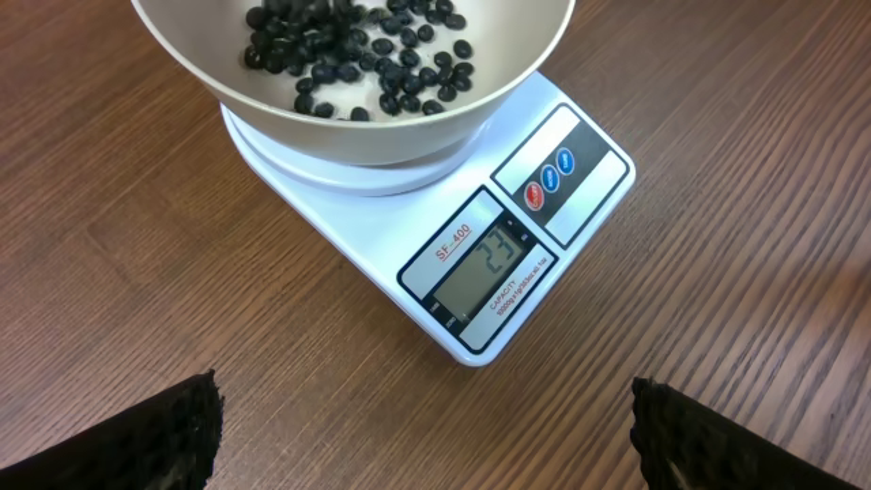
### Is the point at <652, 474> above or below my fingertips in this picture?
below

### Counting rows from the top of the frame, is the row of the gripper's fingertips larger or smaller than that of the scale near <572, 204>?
larger

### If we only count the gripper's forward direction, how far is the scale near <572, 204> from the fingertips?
~15.5cm

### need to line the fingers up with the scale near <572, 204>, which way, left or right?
right

